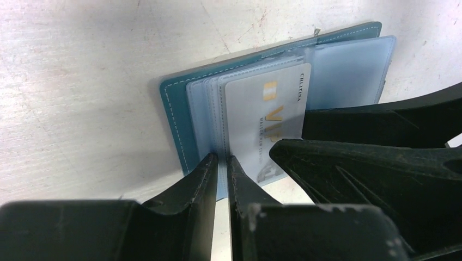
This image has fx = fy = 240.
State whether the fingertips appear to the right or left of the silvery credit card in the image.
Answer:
left
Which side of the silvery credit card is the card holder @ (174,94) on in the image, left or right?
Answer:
left
